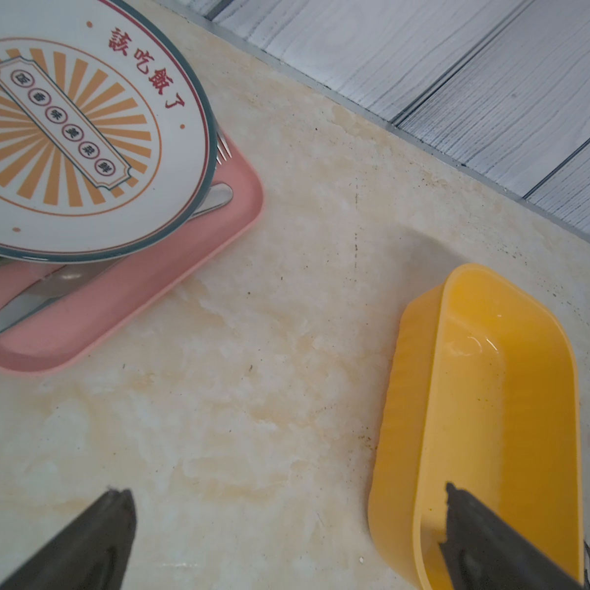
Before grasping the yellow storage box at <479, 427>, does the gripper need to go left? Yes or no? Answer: No.
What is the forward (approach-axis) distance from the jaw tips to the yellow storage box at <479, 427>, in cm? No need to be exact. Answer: 17 cm.
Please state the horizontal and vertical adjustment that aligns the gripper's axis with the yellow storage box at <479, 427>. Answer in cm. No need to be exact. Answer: 20 cm right; 15 cm down.
